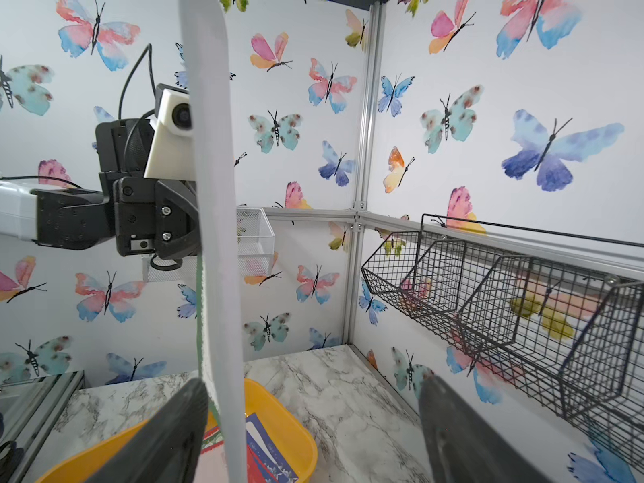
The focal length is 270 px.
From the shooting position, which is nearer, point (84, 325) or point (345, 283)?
point (84, 325)

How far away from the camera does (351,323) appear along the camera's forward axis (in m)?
0.903

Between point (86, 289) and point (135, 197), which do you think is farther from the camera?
point (86, 289)

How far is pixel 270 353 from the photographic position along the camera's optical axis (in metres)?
0.847

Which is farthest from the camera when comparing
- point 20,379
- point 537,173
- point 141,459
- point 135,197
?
point 20,379

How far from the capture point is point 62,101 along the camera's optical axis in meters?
0.532

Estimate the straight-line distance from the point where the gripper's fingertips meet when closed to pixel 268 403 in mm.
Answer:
510

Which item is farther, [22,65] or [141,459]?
[22,65]

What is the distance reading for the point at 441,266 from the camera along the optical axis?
22.47 inches

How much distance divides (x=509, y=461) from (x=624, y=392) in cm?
42.8

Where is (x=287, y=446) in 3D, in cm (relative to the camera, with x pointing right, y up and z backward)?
(-6.4, -34.8, -49.1)

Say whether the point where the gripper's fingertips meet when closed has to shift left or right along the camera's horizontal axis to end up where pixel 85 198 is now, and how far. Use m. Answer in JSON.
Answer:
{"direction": "left", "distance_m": 0.231}

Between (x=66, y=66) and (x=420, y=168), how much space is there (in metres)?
0.786

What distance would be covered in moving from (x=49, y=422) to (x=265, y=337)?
1.604 feet

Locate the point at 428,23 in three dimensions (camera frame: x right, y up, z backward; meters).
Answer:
(0.237, 0.454, -0.616)

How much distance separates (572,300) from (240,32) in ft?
2.709

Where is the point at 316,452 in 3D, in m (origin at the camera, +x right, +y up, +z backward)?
(-0.010, -0.315, -0.435)

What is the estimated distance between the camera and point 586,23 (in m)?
0.370

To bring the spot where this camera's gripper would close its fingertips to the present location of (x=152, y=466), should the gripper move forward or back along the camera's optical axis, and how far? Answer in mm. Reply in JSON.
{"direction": "back", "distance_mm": 33}

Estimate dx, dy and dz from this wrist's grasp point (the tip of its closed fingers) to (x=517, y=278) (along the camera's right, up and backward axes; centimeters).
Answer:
(30.8, -0.3, -34.5)

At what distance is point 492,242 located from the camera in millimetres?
462

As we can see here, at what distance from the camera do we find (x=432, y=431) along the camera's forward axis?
91mm

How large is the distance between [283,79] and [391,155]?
346 millimetres

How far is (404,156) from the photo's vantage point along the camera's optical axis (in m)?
0.687

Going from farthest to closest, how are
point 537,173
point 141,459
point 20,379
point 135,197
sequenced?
point 20,379, point 537,173, point 135,197, point 141,459

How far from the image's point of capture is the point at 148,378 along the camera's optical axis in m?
0.638

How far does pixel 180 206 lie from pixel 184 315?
0.612 metres
